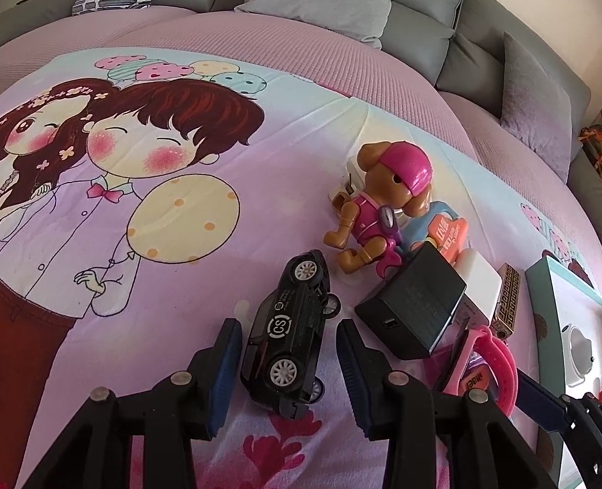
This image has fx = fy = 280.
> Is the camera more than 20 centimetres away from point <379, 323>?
No
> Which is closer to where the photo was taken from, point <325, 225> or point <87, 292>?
Point <87, 292>
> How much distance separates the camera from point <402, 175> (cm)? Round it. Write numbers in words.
Thirteen centimetres
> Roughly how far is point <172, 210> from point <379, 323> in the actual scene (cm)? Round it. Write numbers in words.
Thirteen centimetres
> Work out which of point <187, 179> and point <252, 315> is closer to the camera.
Point <252, 315>
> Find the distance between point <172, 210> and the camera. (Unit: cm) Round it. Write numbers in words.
Fourteen centimetres
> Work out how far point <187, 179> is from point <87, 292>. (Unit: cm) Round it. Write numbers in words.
Nine centimetres
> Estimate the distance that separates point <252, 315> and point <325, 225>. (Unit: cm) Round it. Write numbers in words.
Seven centimetres
